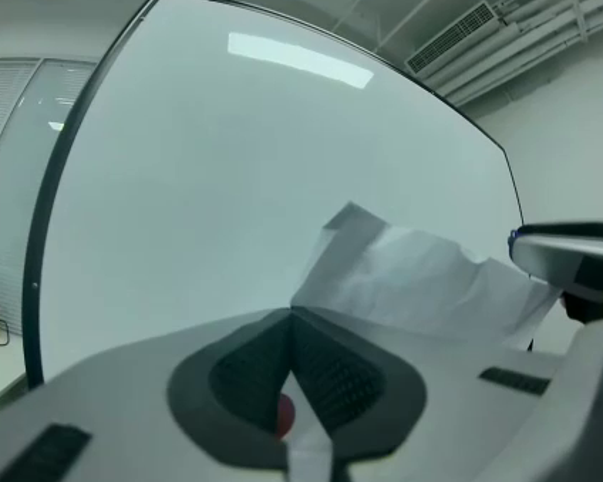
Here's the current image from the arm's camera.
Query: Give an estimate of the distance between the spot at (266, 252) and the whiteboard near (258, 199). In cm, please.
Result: approx. 5.4 centimeters
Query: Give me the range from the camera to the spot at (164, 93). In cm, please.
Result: approx. 16.9 centimeters
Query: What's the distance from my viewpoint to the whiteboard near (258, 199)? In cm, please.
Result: approx. 21.1 centimeters
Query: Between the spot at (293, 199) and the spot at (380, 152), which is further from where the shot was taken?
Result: the spot at (380, 152)
